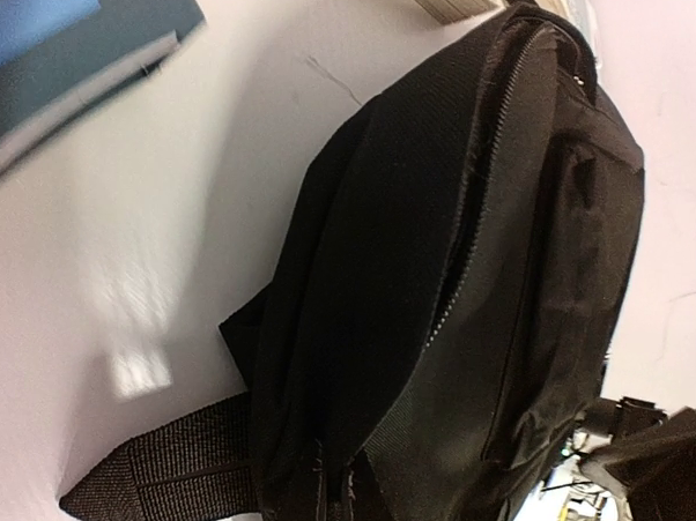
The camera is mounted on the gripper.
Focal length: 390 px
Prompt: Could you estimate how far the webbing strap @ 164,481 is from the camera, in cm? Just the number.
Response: 9.4

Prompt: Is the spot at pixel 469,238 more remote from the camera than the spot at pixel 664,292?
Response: no

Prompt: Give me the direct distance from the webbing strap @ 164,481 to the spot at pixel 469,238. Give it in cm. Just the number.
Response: 10.7

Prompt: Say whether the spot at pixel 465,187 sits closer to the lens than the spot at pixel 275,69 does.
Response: yes

